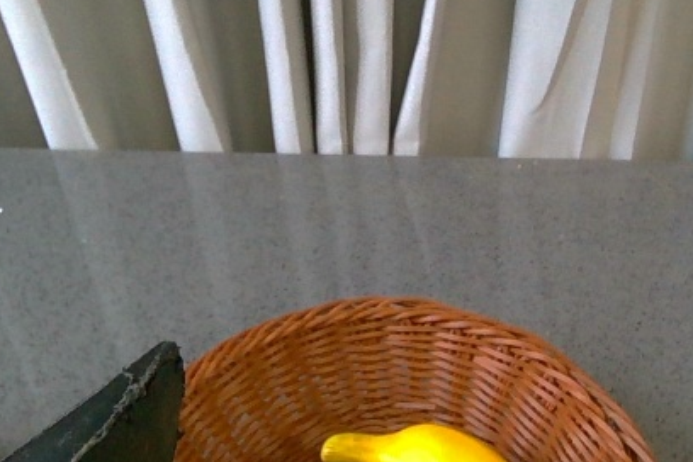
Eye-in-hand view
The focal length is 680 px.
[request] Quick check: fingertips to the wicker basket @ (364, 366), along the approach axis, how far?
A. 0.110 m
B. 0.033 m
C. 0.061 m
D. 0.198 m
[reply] D.
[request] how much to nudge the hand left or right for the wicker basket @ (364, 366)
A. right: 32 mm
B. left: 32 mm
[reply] B.
